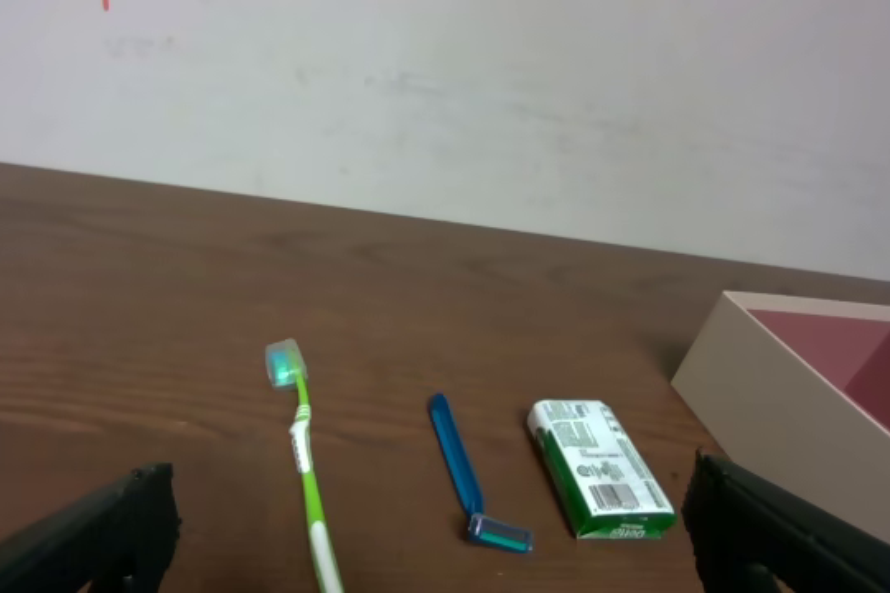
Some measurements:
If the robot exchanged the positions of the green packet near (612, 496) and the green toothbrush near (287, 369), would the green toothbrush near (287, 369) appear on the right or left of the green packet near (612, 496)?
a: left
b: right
b
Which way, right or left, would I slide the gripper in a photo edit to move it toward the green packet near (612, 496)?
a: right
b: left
a
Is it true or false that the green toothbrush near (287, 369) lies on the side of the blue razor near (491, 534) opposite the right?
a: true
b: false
a
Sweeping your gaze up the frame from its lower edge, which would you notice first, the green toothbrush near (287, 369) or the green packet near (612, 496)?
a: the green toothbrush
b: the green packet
b
